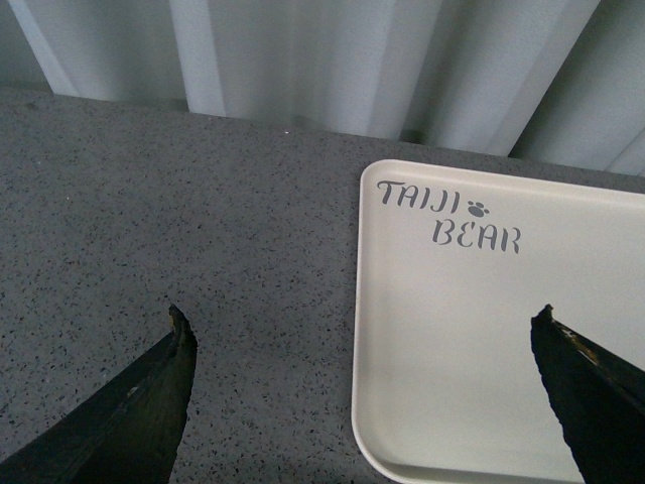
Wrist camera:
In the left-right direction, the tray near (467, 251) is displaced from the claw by 11.6 centimetres to the right.
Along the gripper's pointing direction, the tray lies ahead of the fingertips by 22.0 centimetres.
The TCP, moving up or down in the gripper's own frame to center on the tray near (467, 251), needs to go 10.6 centimetres down.
